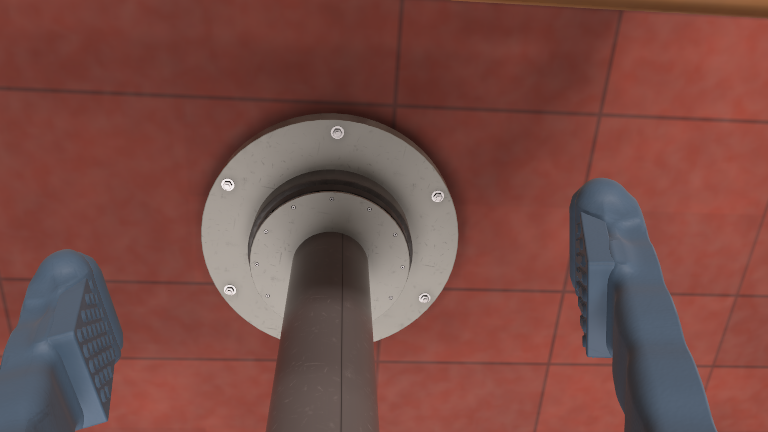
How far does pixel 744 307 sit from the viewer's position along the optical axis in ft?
4.984

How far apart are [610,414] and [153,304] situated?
116.8 cm

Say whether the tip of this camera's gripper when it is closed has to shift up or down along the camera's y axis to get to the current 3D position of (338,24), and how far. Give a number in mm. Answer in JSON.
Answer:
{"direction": "up", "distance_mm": 374}

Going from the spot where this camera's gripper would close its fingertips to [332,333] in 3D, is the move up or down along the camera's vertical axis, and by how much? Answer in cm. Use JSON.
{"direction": "down", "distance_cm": 15.7}

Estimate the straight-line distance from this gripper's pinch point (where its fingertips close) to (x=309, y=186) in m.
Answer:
1.055

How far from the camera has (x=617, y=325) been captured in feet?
0.400

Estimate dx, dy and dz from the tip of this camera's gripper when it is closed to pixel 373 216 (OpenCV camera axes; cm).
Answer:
(-0.8, -1.2, 103.4)

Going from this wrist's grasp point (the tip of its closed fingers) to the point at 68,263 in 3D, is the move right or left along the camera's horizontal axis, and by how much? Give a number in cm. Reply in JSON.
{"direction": "left", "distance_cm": 6.7}

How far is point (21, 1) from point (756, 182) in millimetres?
1520

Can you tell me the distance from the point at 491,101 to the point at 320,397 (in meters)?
0.726

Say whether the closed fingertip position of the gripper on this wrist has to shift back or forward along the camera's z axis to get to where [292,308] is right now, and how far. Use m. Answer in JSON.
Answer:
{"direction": "forward", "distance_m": 0.841}

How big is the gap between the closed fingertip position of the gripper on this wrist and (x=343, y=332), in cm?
76.9

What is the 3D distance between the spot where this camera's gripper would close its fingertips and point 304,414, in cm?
63.9

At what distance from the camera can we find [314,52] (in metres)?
1.213

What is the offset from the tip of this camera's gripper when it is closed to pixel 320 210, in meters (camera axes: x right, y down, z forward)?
(-0.108, -0.024, 1.023)

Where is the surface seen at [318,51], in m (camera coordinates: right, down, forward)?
(-0.125, -0.315, 1.213)

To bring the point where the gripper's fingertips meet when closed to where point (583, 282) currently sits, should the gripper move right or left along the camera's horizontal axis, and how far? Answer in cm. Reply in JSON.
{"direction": "right", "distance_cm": 5.6}

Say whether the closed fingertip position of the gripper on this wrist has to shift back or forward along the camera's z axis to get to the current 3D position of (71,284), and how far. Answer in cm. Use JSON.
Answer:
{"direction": "back", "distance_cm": 2.1}

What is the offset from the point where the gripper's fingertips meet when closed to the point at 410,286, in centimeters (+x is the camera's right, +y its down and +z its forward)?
(7.0, 14.1, 121.4)

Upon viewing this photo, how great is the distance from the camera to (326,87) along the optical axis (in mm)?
1242
